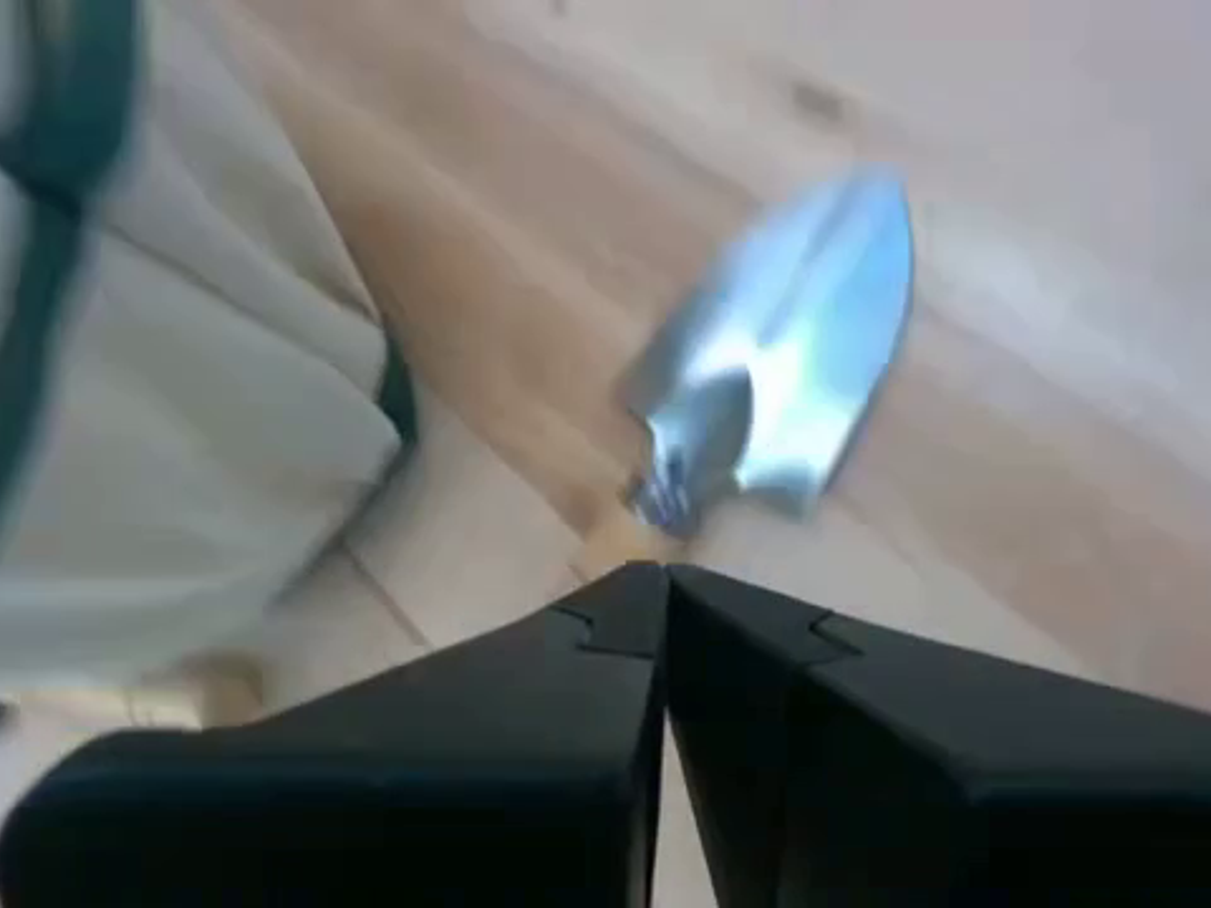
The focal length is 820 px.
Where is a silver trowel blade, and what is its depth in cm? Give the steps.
Location: (755, 374)
Edges: (683, 486), (904, 198)
Size in the image = sqrt((904 - 683)^2 + (486 - 198)^2) = 363 px
Physical size ≈ 7.1 cm
Distance from the camera = focal length * physical size / size in the image = 820 * 7.1 / 363 = 16.0 cm
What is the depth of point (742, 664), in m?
0.071
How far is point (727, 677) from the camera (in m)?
0.075
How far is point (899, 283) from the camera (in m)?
0.157
